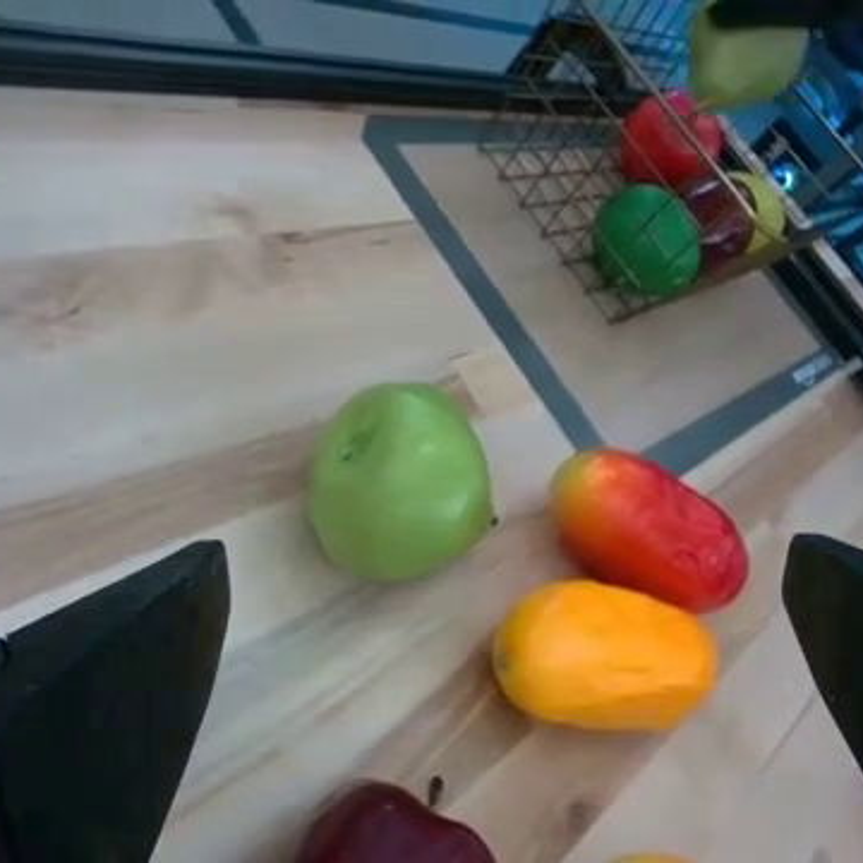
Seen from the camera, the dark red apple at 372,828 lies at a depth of 216 millimeters.
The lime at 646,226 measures 69 millimeters across.
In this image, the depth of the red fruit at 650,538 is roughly 353 millimeters.
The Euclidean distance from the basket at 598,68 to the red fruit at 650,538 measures 513 millimeters.
